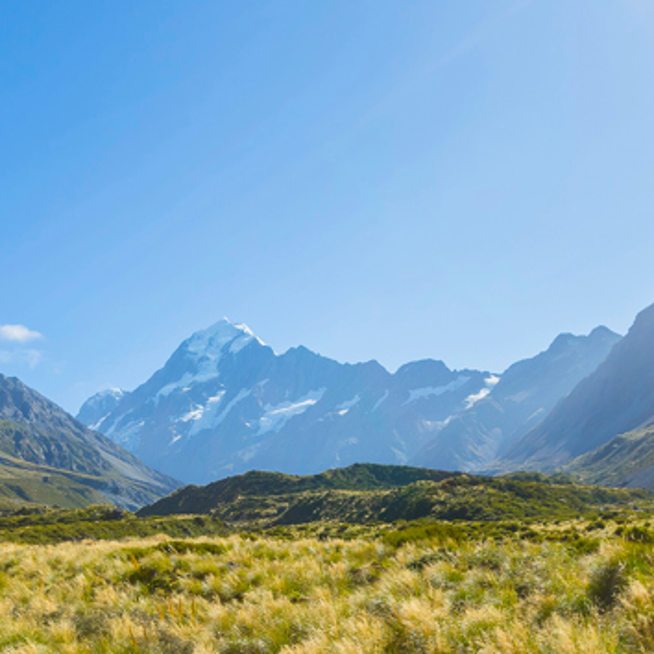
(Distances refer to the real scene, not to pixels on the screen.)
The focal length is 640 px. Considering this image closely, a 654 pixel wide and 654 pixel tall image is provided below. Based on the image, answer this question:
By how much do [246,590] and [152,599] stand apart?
7.43 feet

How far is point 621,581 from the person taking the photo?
11.0 meters

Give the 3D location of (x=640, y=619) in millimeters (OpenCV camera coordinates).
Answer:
(4404, 4313, 9065)

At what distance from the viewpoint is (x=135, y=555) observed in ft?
65.3

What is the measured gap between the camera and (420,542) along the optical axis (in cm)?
1932

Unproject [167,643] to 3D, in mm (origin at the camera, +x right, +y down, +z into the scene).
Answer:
(-2822, 5655, 10095)

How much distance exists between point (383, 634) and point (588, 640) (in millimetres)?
3071

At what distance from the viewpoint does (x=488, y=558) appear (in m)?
14.9

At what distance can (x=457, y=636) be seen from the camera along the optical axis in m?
9.13

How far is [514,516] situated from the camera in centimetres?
6434

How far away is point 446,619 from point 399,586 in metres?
3.02

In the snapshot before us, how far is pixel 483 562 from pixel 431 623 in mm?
5555

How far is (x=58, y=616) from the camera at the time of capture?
12.5 m

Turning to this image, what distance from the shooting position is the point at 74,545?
27982 mm

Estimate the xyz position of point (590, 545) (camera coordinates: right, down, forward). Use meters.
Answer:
(6.15, 5.46, 15.33)

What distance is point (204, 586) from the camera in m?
14.8
